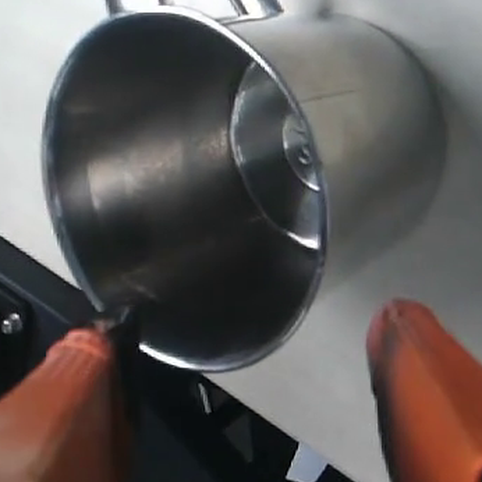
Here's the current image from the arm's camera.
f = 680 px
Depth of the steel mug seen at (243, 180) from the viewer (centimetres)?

I'd estimate 24.4cm.

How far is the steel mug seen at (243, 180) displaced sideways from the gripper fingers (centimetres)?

0.6cm to the left or so.

